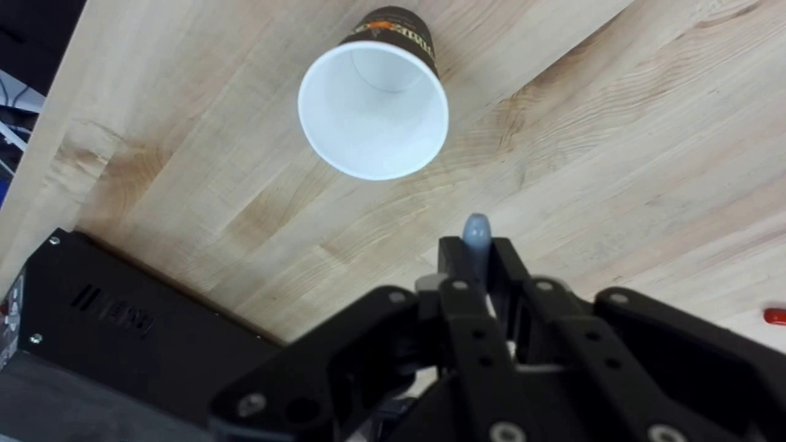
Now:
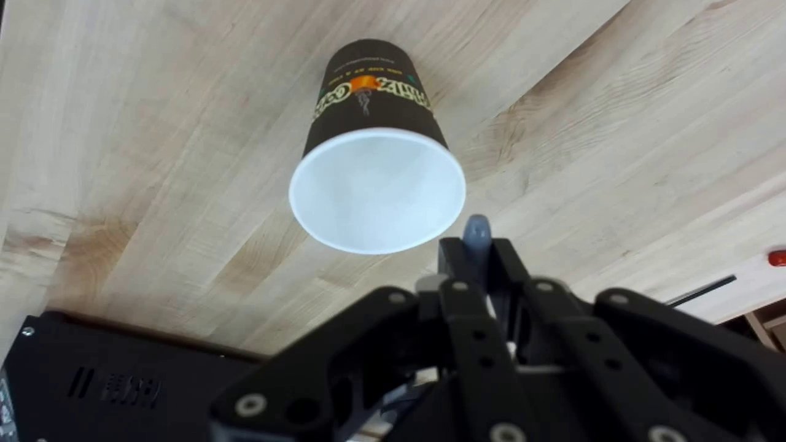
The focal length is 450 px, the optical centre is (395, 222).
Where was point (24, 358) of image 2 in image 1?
[44, 263]
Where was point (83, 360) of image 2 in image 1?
[93, 279]
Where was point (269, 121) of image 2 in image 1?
[301, 71]
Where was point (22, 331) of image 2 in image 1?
[49, 239]
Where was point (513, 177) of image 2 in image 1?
[510, 169]
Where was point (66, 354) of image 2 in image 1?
[80, 269]
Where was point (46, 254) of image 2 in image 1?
[89, 170]
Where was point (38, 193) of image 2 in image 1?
[98, 106]
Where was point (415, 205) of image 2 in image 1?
[407, 144]
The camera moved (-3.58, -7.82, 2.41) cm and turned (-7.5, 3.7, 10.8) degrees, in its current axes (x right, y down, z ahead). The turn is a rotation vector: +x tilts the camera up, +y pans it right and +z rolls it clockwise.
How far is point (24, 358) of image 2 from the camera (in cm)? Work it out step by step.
Match in image 1: (44, 263)
Lens distortion: small
Without the rotation = (44, 263) rotated by (7.5, -3.7, -10.8) degrees = (9, 275)
Disparity in y = 275 - 358 = -83 px
Pixels from centre = 275 - 222 = 53 px
Depth = (focal length * move down - pixels from centre * move ahead) / disparity = (450 * (-7.82) - 53 * 2.41) / (-83) = (-3519 - 127.73) / (-83) = -3646.73 / (-83) = 43.9 cm
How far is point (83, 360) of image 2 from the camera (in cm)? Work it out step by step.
Match in image 1: (93, 279)
Lens distortion: small
Without the rotation = (93, 279) rotated by (7.5, -3.7, -10.8) degrees = (66, 281)
Disparity in y = 281 - 360 = -79 px
Pixels from centre = 281 - 222 = 59 px
Depth = (focal length * move down - pixels from centre * move ahead) / disparity = (450 * (-7.82) - 59 * 2.41) / (-79) = (-3519 - 142.19) / (-79) = -3661.19 / (-79) = 46.3 cm
